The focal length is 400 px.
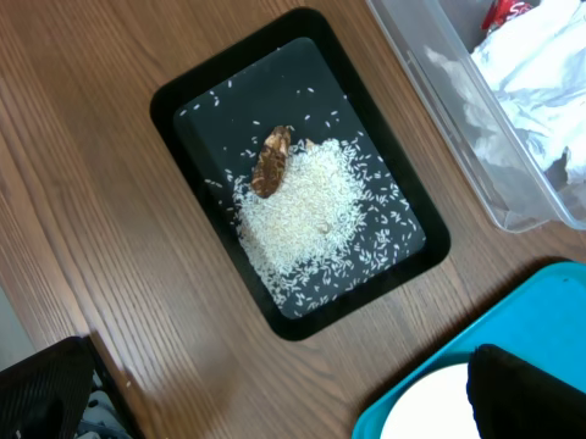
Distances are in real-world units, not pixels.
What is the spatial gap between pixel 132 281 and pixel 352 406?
0.260 metres

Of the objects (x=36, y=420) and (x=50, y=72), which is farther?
(x=50, y=72)

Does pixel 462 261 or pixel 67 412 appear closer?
pixel 67 412

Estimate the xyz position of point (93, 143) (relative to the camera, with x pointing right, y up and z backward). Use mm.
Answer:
(-207, 79, -404)

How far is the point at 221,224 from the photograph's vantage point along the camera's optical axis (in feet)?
1.312

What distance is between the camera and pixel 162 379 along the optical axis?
40.4 centimetres

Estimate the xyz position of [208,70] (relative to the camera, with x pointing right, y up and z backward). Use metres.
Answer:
(-0.085, 0.149, -0.393)

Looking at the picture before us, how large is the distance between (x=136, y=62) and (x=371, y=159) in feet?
0.859

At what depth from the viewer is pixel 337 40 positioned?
387 mm

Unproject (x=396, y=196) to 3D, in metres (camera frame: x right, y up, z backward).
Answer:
(0.104, 0.023, -0.402)

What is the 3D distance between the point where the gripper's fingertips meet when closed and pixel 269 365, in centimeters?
33.1

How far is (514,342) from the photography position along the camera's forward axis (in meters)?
0.403

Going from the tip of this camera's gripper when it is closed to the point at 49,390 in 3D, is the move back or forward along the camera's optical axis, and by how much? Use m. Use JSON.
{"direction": "back", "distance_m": 0.018}

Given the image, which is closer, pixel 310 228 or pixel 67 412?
pixel 67 412

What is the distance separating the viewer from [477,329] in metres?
0.402

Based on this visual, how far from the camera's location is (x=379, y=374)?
405 millimetres

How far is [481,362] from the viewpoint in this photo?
0.301ft

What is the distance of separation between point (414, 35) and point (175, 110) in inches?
9.67

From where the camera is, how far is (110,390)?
0.401m

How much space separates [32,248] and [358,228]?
33.8cm

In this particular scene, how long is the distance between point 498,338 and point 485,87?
0.248m

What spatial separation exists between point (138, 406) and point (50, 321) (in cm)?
12.8

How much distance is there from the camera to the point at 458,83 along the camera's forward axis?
351 mm

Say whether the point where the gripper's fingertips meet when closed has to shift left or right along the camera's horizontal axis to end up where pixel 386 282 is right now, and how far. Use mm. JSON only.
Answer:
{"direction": "right", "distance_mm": 97}

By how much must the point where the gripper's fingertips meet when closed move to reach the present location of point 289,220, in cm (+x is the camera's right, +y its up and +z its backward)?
(0.0, 3.3, -30.7)
